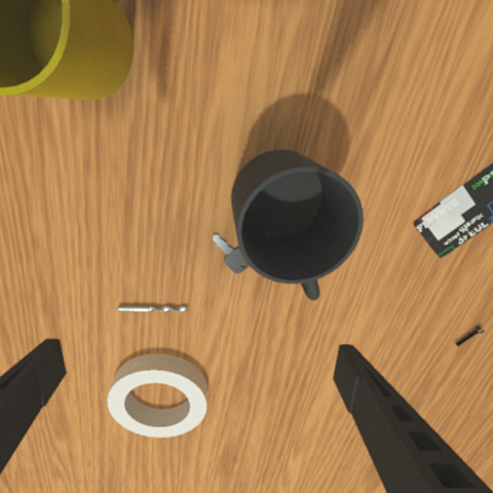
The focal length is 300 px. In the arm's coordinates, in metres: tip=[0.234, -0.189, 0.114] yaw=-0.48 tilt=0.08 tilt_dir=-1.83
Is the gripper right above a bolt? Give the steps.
Bolt: pixel (470, 335)
Spot straight below the gripper: (208, 208)
Offset right in the image ≈ 0.289 m
Offset up in the image ≈ -0.140 m
Image right, in the arm's axes = (cos(yaw), sin(yaw)) = (cos(-0.48), sin(-0.48)) = (0.887, -0.462)
Image up, in the arm's axes = (-sin(yaw), cos(yaw)) = (0.462, 0.887)
Move = offset right × image right + offset up × image up = 0.289 × (0.887, -0.462) + (-0.140) × (0.462, 0.887) = (0.192, -0.258) m
Goal = tip + move = (0.234, -0.189) + (0.192, -0.258) = (0.426, -0.447) m
Length of the move = √(0.192² + (-0.258)²) = 0.322 m
Lined up (within 0.02 m)? 0.322 ≥ 0.02, so no
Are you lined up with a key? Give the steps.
Key: pixel (231, 256)
Spot straight below the gripper: (208, 208)
Offset right in the image ≈ 0.022 m
Offset up in the image ≈ -0.047 m
Image right, in the arm's axes = (cos(yaw), sin(yaw)) = (cos(-0.48), sin(-0.48)) = (0.887, -0.462)
Image up, in the arm's axes = (-sin(yaw), cos(yaw)) = (0.462, 0.887)
Move = offset right × image right + offset up × image up = 0.022 × (0.887, -0.462) + (-0.047) × (0.462, 0.887) = (-0.002, -0.052) m
Goal = tip + move = (0.234, -0.189) + (-0.002, -0.052) = (0.232, -0.241) m
Length of the move = √((-0.002)² + (-0.052)²) = 0.052 m
Lined up (within 0.02 m)? 0.052 ≥ 0.02, so no
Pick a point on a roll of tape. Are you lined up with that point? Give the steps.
Roll of tape: pixel (152, 416)
Spot straight below the gripper: (208, 208)
Offset right in the image ≈ -0.068 m
Offset up in the image ≈ -0.268 m
Image right, in the arm's axes = (cos(yaw), sin(yaw)) = (cos(-0.48), sin(-0.48)) = (0.887, -0.462)
Image up, in the arm's axes = (-sin(yaw), cos(yaw)) = (0.462, 0.887)
Move = offset right × image right + offset up × image up = -0.068 × (0.887, -0.462) + (-0.268) × (0.462, 0.887) = (-0.184, -0.206) m
Goal = tip + move = (0.234, -0.189) + (-0.184, -0.206) = (0.050, -0.395) m
Length of the move = √((-0.184)² + (-0.206)²) = 0.276 m
Lined up (within 0.02 m)? 0.276 ≥ 0.02, so no
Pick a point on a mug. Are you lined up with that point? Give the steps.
Mug: pixel (295, 219)
Spot straight below the gripper: (208, 208)
Offset right in the image ≈ 0.078 m
Offset up in the image ≈ -0.008 m
Image right, in the arm's axes = (cos(yaw), sin(yaw)) = (cos(-0.48), sin(-0.48)) = (0.887, -0.462)
Image up, in the arm's axes = (-sin(yaw), cos(yaw)) = (0.462, 0.887)
Move = offset right × image right + offset up × image up = 0.078 × (0.887, -0.462) + (-0.008) × (0.462, 0.887) = (0.065, -0.043) m
Goal = tip + move = (0.234, -0.189) + (0.065, -0.043) = (0.299, -0.232) m
Length of the move = √(0.065² + (-0.043)²) = 0.078 m
Lined up (within 0.02 m)? 0.078 ≥ 0.02, so no
